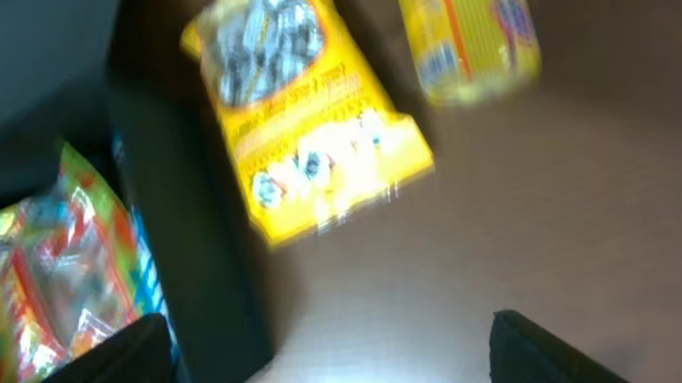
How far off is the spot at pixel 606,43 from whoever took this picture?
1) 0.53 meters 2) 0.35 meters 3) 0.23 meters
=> 3
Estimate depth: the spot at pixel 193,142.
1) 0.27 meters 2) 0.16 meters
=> 1
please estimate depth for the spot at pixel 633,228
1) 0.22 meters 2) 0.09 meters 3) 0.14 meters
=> 1
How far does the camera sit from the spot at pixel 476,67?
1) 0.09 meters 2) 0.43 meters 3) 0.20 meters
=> 3
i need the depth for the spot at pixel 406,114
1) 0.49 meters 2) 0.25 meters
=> 2
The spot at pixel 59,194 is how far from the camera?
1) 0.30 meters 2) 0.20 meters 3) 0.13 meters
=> 1
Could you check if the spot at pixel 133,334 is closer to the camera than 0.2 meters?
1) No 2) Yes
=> 2
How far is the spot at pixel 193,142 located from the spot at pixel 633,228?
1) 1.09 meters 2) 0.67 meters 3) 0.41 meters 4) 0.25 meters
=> 4
